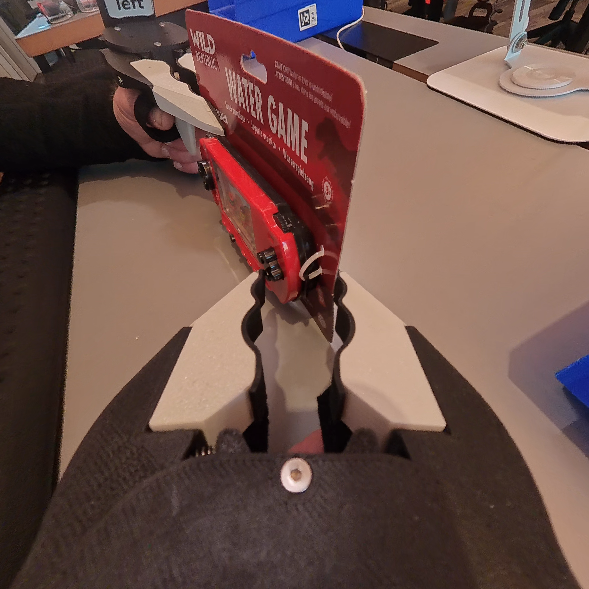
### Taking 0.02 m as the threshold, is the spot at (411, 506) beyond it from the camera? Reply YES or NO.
YES

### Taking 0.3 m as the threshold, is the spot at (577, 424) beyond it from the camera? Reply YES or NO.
NO

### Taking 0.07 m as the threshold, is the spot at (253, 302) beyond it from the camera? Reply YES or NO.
YES

